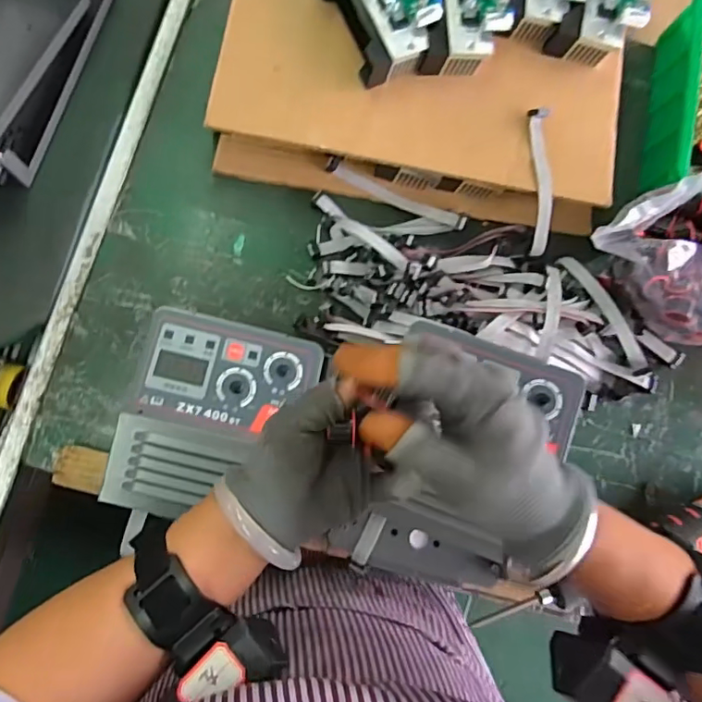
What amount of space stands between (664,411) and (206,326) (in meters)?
0.472

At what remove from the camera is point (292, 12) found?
51.2 centimetres

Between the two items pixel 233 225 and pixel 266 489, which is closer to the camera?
pixel 266 489

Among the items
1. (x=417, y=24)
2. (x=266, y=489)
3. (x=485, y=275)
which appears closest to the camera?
(x=266, y=489)

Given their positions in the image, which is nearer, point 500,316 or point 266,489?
point 266,489

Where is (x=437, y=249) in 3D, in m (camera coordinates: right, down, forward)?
(0.087, -0.108, 0.567)

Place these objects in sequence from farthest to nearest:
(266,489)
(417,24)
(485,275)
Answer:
(485,275)
(417,24)
(266,489)

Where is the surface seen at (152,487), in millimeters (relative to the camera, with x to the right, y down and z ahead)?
(-161, 109, 413)

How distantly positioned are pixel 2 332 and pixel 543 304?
539mm

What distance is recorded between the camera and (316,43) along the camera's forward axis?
514mm

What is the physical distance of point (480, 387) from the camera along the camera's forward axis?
0.256 metres

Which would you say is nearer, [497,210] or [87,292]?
[87,292]

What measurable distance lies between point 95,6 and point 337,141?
30.8 centimetres

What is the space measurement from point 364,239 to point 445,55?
0.611ft

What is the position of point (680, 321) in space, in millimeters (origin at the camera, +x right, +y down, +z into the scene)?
(293, -28, 514)

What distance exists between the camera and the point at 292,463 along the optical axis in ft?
1.020

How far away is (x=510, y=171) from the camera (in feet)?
1.712

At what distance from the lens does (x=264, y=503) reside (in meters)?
0.307

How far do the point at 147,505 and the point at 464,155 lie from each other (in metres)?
0.427

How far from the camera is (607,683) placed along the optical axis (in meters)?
0.273

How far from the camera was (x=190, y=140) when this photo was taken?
21.08 inches

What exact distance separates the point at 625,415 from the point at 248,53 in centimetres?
52.5

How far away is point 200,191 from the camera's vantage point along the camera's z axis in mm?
532
